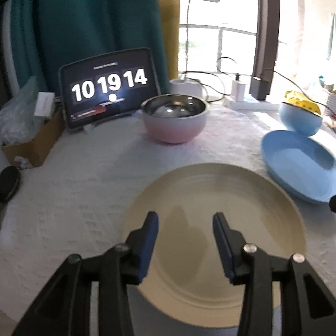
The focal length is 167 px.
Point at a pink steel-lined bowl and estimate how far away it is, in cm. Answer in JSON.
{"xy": [174, 119], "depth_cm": 23.8}
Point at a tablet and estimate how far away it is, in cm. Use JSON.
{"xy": [108, 86], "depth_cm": 33.3}
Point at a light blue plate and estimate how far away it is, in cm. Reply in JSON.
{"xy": [302, 163], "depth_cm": 26.9}
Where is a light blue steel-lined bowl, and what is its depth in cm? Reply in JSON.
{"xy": [300, 118], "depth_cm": 27.8}
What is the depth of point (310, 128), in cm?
28.0
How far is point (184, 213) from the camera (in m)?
0.194
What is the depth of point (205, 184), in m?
0.218
